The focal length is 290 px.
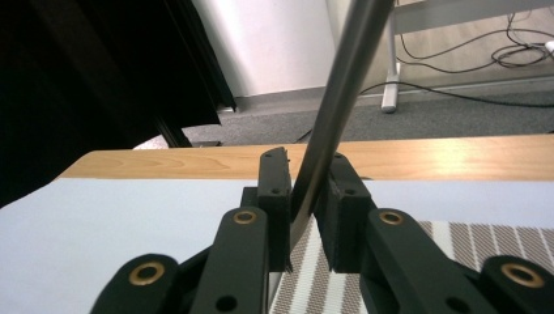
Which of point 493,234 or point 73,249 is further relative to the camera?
point 73,249

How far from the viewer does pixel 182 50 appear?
4.107 feet

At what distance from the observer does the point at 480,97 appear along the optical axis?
1318mm

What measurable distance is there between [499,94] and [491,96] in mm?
30

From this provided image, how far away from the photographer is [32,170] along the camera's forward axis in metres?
1.094

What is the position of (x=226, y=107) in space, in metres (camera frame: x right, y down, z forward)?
(-0.365, -0.356, 2.082)

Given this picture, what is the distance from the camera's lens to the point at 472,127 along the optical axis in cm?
118.7

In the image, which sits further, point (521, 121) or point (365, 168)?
point (521, 121)

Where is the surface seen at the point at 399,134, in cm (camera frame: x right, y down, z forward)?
(55.9, -10.2, 129.2)

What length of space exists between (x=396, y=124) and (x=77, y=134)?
4.781ft

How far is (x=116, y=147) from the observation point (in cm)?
142.5

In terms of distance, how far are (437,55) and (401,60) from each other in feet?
0.649

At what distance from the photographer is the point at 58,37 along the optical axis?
3.836 ft

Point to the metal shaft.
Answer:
(333, 104)

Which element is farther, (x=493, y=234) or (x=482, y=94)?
(x=482, y=94)

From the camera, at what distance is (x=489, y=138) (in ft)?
0.932

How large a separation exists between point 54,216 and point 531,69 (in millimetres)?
1891

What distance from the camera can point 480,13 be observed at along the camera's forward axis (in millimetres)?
1353
